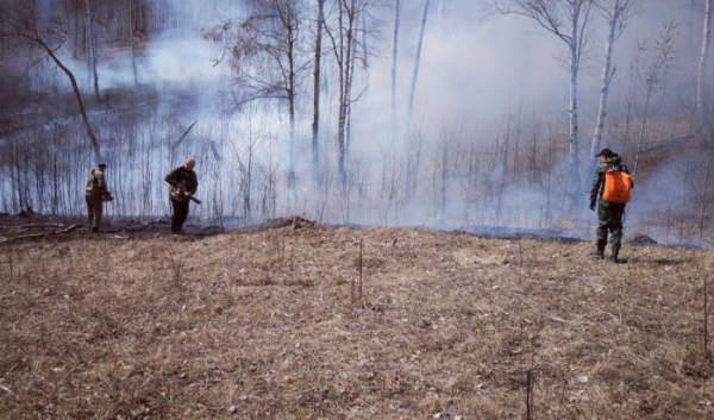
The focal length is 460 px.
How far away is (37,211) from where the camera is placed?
14.1m

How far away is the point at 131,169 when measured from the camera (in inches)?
561

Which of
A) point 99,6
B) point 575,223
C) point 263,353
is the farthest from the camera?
point 99,6

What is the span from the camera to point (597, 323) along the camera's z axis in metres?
5.26

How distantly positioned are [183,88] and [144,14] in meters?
17.5

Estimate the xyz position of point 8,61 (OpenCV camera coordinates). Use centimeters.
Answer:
(-1938, -828, 2580)

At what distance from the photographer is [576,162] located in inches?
539

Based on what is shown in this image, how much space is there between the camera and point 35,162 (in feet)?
46.5

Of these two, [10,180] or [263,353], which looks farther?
[10,180]

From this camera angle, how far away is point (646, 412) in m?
3.60

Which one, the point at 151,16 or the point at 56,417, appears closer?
the point at 56,417

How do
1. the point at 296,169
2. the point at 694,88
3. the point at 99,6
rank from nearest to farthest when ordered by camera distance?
the point at 296,169
the point at 694,88
the point at 99,6

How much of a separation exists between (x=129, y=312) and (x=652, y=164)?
1805cm

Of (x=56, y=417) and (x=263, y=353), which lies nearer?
(x=56, y=417)

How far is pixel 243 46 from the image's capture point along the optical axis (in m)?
14.3

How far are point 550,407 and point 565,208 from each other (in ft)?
37.7

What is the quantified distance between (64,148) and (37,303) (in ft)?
36.1

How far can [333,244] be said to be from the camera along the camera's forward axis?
29.6 ft

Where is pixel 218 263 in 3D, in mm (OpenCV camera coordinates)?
(-2349, 908, 7852)

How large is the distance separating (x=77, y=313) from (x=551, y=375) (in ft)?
17.3

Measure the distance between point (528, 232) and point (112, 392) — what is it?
1028 cm

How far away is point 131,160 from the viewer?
583 inches

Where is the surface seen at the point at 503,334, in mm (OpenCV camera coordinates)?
(1559, 1325, 4914)
